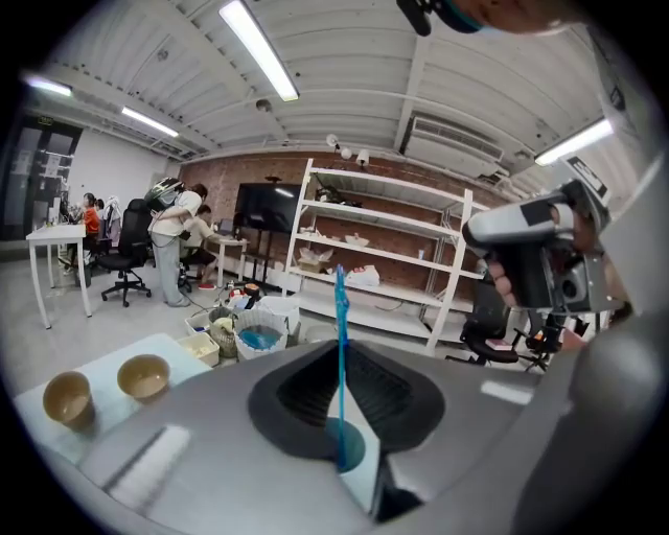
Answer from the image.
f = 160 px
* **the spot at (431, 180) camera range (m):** 2.1
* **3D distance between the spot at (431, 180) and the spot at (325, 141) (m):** 1.8
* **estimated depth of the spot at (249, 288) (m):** 1.9
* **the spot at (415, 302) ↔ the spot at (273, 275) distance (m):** 2.4
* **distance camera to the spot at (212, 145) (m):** 2.6
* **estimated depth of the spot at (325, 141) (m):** 2.2
